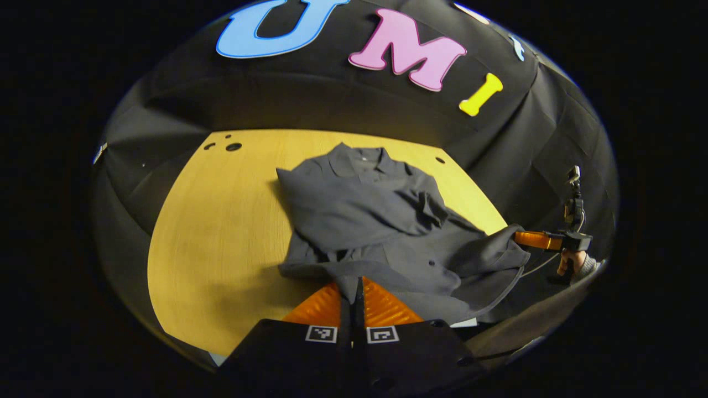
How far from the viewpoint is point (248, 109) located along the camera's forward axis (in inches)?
16.65

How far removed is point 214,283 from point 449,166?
944 millimetres

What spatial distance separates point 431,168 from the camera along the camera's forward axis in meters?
0.655

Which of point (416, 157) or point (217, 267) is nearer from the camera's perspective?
point (217, 267)

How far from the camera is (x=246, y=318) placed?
18.1cm

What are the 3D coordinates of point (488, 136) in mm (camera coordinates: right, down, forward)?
(747, -417, 696)

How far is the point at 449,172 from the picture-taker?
68.3 cm

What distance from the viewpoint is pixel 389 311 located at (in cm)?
8.5

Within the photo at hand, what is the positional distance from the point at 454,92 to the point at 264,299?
0.888 m

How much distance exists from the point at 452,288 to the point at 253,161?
59.8cm

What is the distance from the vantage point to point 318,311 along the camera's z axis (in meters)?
0.086

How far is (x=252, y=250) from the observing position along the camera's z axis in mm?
270

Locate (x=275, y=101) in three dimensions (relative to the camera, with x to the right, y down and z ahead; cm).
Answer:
(-24.2, -36.3, 42.9)

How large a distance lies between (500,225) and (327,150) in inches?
28.89

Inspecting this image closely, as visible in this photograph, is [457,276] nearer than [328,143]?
Yes

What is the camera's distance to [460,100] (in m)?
0.513

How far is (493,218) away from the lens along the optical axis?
54.2cm

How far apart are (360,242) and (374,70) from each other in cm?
53.9

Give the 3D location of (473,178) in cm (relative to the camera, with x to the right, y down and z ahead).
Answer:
(70.6, -16.8, 85.5)

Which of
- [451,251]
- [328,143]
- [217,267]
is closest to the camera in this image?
[217,267]

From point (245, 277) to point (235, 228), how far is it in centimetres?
11.2

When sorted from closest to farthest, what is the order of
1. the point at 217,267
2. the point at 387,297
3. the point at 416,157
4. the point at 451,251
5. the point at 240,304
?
the point at 387,297 < the point at 240,304 < the point at 217,267 < the point at 451,251 < the point at 416,157
